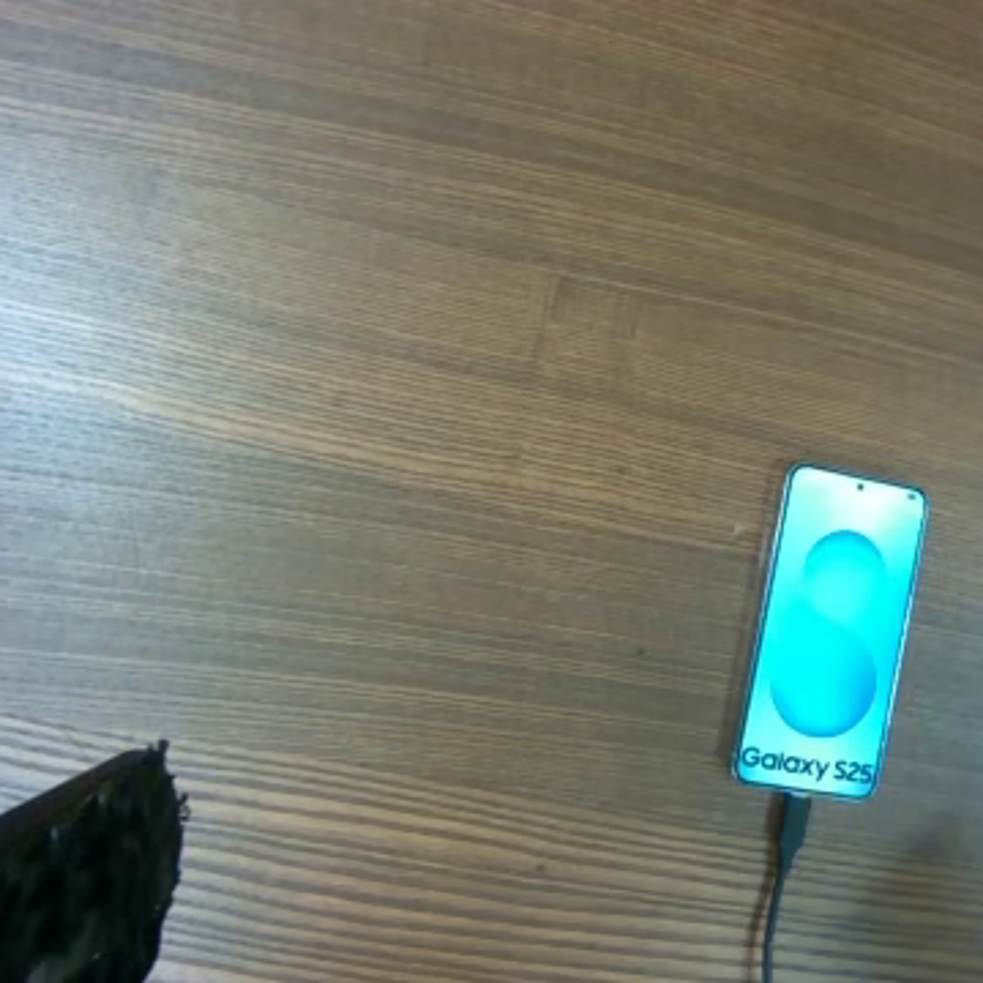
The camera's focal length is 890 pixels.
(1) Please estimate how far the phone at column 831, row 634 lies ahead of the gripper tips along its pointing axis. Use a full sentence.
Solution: Looking down the gripper's axis, the fingertips are behind the phone at column 831, row 634 by 26.1 centimeters.
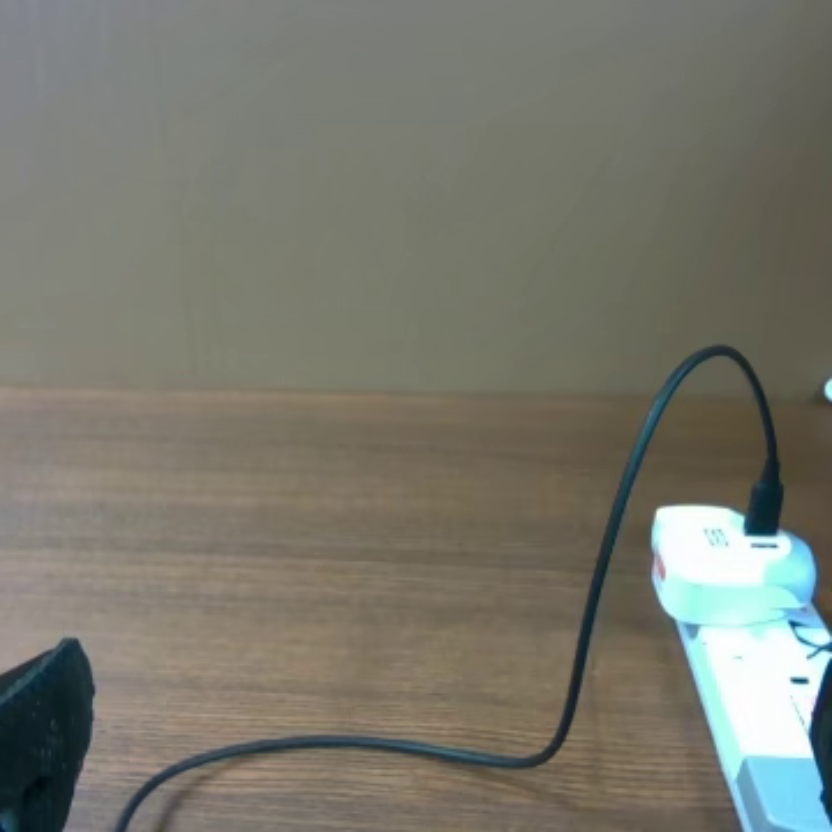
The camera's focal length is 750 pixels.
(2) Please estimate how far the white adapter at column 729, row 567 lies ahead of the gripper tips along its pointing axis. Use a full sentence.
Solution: Looking down the gripper's axis, the fingertips are behind the white adapter at column 729, row 567 by 20.9 centimeters.
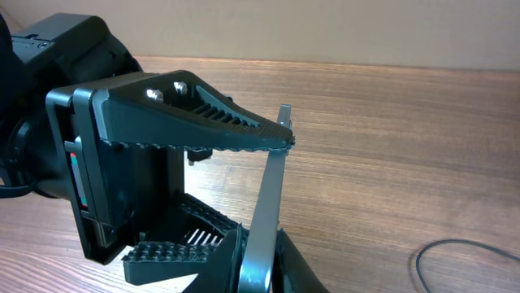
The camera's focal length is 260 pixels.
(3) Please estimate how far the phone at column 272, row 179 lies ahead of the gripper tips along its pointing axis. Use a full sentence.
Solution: Looking down the gripper's axis, the fingertips are behind the phone at column 272, row 179 by 1.4 centimeters.
